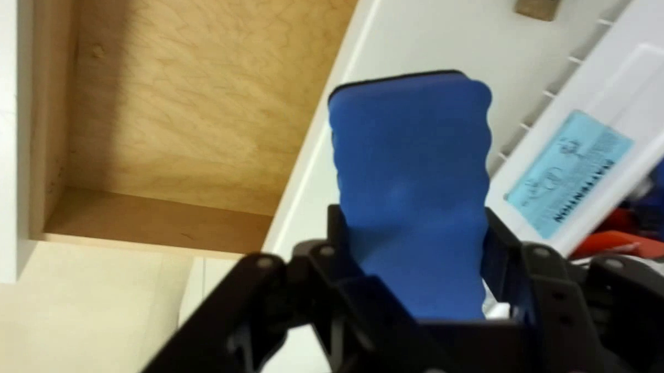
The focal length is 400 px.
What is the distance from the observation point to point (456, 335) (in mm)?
91

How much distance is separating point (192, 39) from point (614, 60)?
1.366ft

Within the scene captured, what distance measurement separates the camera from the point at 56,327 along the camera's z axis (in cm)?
163.7

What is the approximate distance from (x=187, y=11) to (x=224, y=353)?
443mm

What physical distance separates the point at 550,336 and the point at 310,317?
0.07 metres

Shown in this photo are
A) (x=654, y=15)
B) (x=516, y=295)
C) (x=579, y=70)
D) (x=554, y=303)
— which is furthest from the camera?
(x=579, y=70)

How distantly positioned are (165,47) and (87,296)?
147.4cm

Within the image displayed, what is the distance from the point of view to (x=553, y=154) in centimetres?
35.9

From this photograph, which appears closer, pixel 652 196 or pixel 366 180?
pixel 366 180

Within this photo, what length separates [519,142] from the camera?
1.346 feet

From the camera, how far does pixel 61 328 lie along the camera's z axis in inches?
64.82

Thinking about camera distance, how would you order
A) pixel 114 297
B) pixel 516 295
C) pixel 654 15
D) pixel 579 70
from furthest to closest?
pixel 114 297, pixel 579 70, pixel 654 15, pixel 516 295

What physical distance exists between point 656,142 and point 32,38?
47.2 centimetres

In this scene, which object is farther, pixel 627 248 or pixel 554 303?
pixel 627 248

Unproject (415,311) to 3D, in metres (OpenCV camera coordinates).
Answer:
(0.034, 0.051, 0.164)

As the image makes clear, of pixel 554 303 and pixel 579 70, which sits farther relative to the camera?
pixel 579 70

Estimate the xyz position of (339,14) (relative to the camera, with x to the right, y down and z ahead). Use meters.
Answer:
(0.009, -0.203, 0.475)

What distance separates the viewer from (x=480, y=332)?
0.09m

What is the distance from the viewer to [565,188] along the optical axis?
0.34 m

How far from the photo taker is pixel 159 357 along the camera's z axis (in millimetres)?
83

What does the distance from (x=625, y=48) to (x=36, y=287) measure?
1838 mm

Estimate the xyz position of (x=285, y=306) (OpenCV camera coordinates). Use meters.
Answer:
(-0.013, 0.034, 0.116)

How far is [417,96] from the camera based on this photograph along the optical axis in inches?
5.74
